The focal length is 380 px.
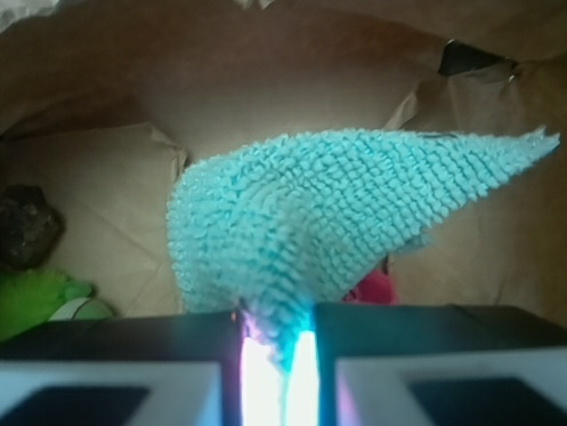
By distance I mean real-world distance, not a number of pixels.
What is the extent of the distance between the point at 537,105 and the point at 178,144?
0.167 m

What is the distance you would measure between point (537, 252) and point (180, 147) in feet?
0.602

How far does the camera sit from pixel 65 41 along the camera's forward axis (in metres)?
0.135

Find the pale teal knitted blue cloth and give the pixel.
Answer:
(340, 202)

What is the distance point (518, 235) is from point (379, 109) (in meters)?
0.095

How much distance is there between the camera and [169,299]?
189mm

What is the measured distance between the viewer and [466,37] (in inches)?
5.10

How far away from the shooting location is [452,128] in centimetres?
19.6

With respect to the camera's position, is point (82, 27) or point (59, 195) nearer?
point (82, 27)

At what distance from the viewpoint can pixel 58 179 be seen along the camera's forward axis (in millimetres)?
190

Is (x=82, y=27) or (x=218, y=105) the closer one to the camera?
(x=82, y=27)

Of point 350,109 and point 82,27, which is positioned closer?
point 82,27

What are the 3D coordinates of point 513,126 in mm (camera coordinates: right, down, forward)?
(110, -41, 178)

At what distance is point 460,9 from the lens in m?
0.113

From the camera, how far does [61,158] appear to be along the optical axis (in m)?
0.190

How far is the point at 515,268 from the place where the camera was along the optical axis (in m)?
0.191

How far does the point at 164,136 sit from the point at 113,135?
0.097 ft

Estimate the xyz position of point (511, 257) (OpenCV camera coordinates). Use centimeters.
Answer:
(11.6, 2.3, 19.1)
